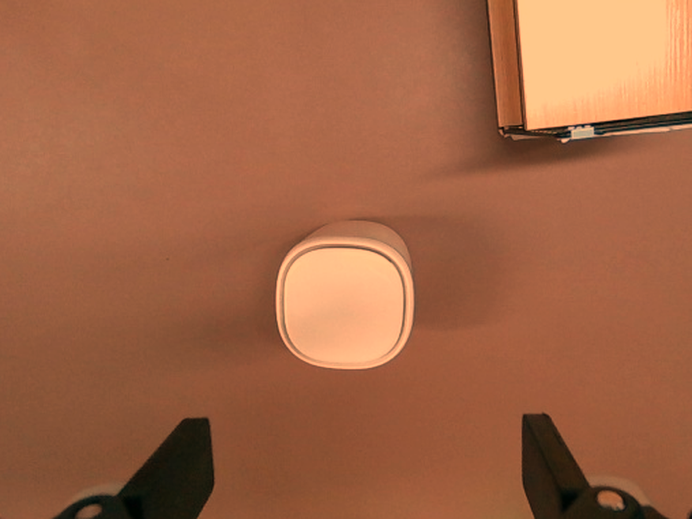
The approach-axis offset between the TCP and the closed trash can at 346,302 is 345 millimeters.
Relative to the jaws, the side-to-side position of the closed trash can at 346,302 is 48 millimeters left.
